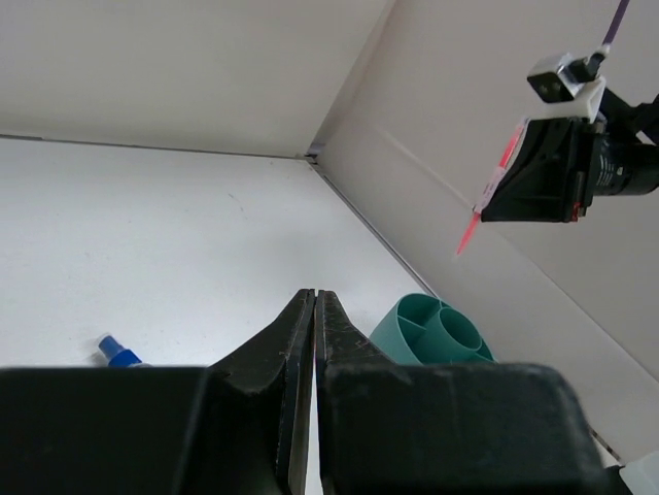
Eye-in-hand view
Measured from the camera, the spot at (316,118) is 0.849 m away.
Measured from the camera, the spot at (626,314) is 0.622 m away.
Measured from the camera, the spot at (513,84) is 0.676 m away.
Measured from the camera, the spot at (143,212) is 0.526 m away.
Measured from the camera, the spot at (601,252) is 0.632 m away.
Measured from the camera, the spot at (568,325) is 0.673 m away.
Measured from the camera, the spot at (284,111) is 0.781 m away.
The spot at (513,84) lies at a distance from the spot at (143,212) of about 0.619 m.
